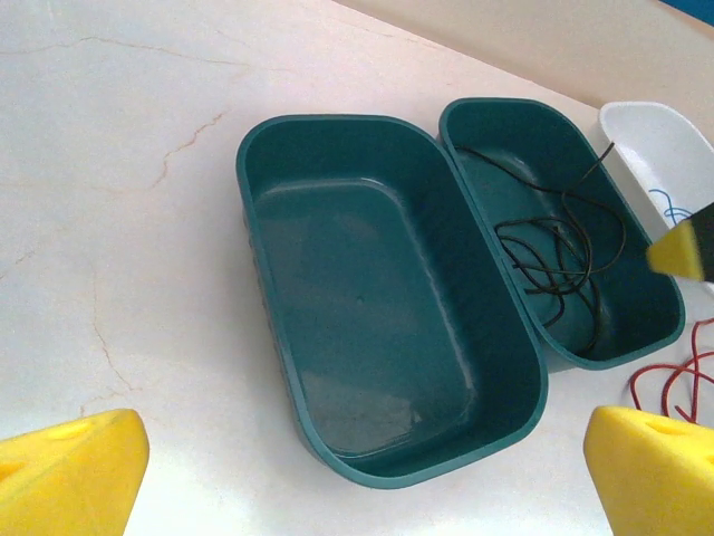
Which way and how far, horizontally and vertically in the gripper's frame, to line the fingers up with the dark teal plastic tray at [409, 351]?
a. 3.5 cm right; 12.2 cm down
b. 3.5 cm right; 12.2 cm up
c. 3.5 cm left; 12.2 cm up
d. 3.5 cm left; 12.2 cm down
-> a
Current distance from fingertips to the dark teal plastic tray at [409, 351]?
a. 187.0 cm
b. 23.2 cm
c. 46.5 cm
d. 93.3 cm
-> b
